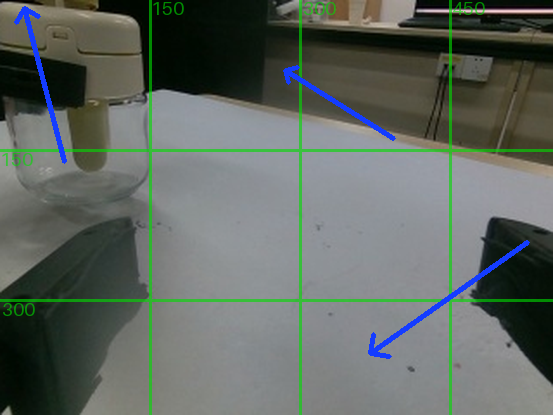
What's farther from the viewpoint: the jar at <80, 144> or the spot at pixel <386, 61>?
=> spot at pixel <386, 61>
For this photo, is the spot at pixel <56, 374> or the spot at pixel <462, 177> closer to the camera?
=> spot at pixel <56, 374>
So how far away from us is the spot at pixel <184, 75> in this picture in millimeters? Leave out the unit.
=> 1113
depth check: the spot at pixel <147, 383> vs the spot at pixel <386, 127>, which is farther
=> spot at pixel <386, 127>
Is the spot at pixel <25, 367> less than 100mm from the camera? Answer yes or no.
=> Yes
